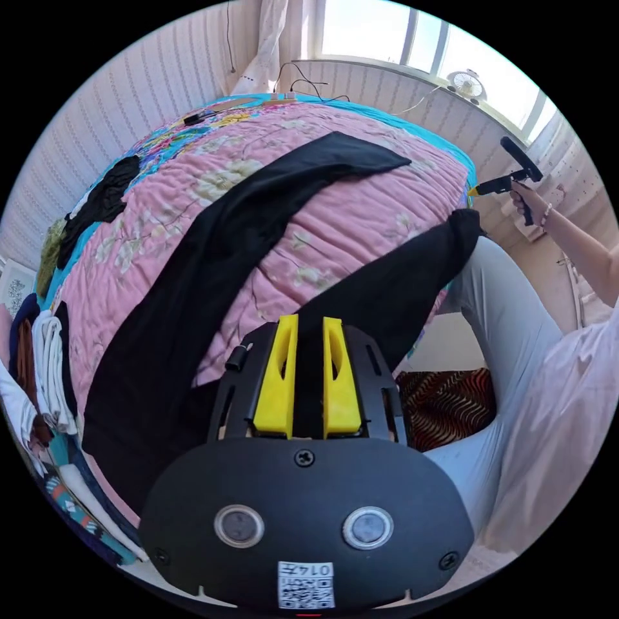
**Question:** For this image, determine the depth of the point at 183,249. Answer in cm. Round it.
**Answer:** 23

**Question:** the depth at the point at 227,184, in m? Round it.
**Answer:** 0.29

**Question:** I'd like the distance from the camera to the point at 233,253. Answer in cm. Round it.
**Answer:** 23

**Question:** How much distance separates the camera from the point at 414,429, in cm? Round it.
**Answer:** 33

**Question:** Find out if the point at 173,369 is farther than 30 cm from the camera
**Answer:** No.

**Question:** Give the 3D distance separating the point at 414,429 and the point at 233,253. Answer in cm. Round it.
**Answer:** 50

